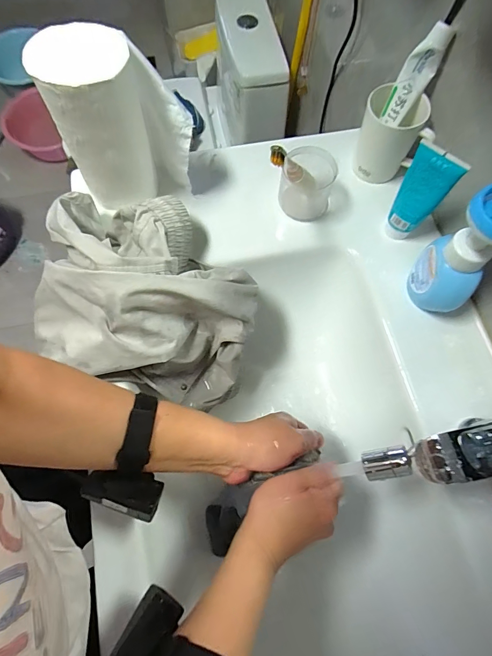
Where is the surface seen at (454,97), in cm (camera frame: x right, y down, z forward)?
(27.6, -30.6, 48.6)

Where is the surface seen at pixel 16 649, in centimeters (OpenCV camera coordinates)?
(-10.9, 15.3, 17.4)

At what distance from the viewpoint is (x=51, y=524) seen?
0.36 meters

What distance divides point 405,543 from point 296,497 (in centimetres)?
24.2

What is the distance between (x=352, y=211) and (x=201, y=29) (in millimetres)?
1220

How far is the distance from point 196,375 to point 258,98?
0.82 meters

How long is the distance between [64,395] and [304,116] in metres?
1.00

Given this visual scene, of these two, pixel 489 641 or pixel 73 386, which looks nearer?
pixel 73 386

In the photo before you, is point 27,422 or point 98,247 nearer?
point 27,422

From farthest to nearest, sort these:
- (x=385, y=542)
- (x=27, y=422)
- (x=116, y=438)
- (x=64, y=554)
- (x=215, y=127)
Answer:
(x=215, y=127) > (x=385, y=542) > (x=64, y=554) > (x=116, y=438) > (x=27, y=422)

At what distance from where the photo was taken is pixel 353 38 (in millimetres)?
698

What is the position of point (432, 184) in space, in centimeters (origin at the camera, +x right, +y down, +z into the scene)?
(22.3, -17.2, 43.9)

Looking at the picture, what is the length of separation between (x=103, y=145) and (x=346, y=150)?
14.25 inches

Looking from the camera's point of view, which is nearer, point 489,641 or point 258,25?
point 489,641

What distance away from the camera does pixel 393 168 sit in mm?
551

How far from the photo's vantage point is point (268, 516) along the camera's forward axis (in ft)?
1.11

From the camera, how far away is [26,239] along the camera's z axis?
4.889 feet

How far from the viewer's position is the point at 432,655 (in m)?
0.40

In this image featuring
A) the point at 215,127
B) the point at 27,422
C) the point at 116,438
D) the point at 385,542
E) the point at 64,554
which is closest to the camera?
the point at 27,422

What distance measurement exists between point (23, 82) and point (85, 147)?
167.5 cm

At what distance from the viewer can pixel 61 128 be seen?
0.41m

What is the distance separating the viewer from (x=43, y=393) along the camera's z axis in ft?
0.92

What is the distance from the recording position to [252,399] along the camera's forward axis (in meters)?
0.57
